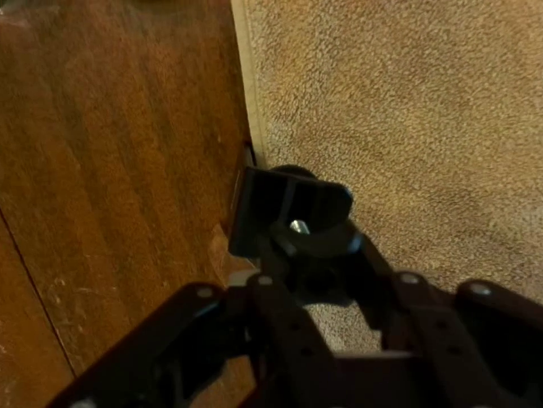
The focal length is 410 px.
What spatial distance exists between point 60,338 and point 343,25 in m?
0.28

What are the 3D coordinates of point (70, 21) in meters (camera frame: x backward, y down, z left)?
(-0.225, -0.102, 0.112)

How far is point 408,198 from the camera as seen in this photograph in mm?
266

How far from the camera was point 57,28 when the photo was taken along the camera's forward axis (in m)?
0.23

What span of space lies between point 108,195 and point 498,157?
0.24 meters

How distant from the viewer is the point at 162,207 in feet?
0.86

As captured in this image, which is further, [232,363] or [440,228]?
[232,363]

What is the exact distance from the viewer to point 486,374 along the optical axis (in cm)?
8.3

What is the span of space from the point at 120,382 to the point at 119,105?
0.635 feet

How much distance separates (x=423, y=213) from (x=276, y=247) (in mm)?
148

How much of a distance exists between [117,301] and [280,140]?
0.16 m

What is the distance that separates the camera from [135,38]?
23.1 centimetres

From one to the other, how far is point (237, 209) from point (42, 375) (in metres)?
0.23

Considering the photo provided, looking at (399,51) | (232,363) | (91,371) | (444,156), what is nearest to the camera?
(91,371)

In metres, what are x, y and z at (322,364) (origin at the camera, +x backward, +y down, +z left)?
(-0.085, 0.032, -0.010)

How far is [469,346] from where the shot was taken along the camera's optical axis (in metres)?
0.09

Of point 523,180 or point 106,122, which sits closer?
point 106,122

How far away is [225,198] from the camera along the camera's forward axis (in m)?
0.26

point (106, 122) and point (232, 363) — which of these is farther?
point (232, 363)

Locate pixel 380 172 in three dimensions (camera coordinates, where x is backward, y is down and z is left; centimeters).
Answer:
(-26.2, -1.9, -6.7)

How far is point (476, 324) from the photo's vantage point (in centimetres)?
12.0

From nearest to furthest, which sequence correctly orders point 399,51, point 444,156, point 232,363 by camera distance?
point 399,51 < point 444,156 < point 232,363

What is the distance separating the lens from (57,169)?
250 millimetres
